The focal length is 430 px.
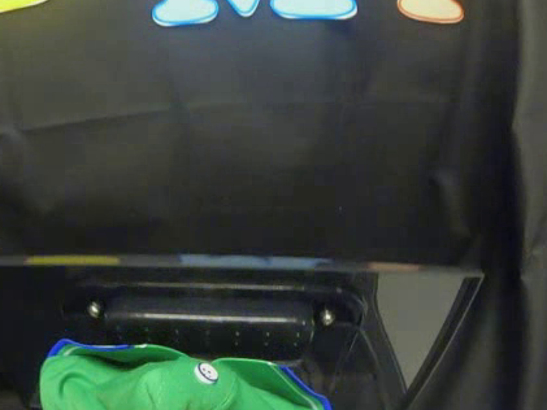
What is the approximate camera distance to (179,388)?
130 mm

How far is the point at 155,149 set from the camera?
75.1 centimetres

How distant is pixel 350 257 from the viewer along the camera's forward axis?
94.3 centimetres

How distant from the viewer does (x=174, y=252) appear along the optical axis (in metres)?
0.84

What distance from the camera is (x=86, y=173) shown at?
0.74m

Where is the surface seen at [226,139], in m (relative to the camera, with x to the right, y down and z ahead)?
(-0.081, -0.138, 0.768)

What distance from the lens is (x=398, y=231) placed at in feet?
3.12

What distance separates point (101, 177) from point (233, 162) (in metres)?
0.25

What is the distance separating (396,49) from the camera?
2.527ft

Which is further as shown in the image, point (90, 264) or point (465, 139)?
point (465, 139)

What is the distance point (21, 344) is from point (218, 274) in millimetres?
168

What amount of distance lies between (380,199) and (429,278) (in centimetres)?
65.6

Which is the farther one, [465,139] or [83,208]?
[465,139]

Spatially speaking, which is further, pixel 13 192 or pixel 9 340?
pixel 13 192

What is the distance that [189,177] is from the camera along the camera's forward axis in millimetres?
782

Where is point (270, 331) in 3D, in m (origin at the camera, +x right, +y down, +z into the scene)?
(0.000, 0.087, 0.248)

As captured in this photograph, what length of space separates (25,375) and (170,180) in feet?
1.79
